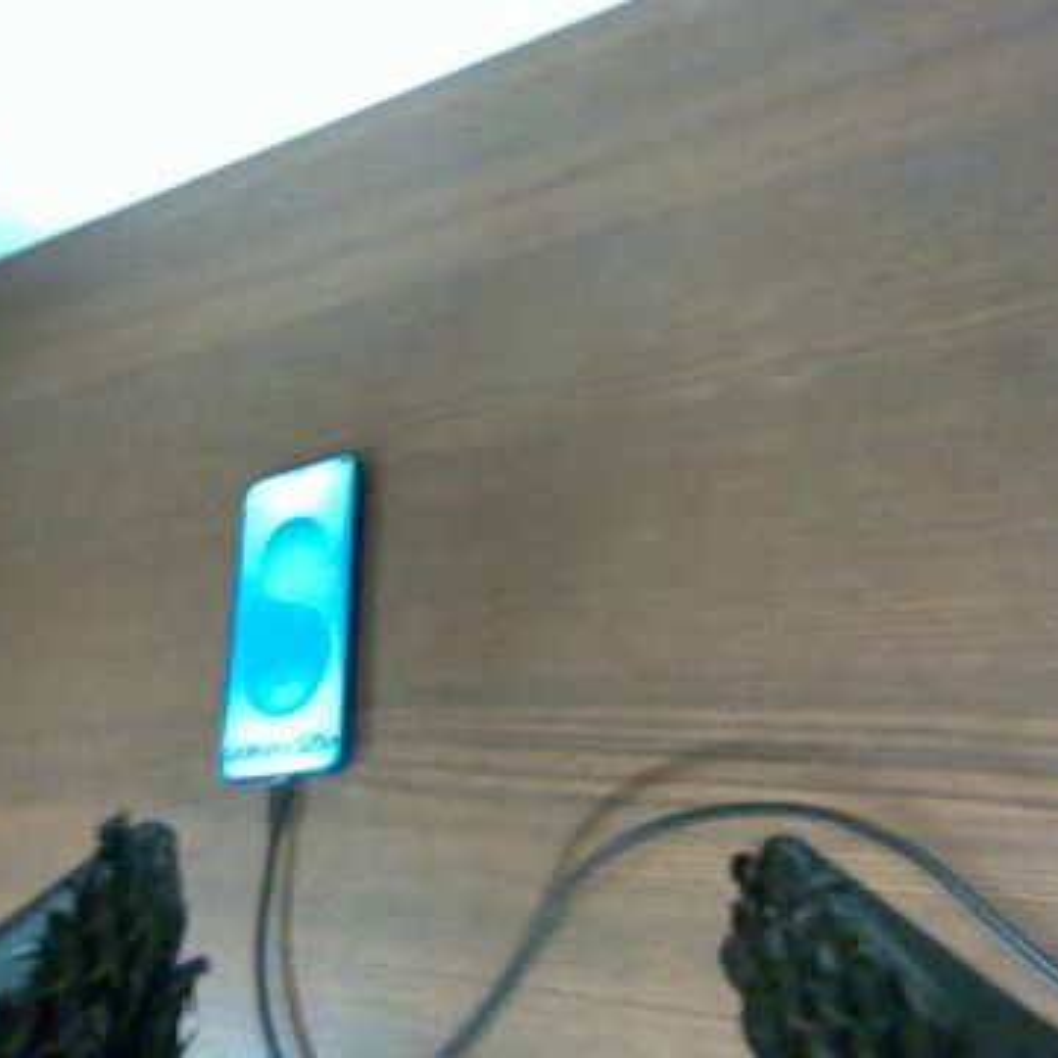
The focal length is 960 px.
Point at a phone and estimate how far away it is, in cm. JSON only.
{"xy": [295, 583], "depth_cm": 47.4}
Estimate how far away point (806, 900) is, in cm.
7.9
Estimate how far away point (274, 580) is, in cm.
48.2
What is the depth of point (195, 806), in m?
0.468
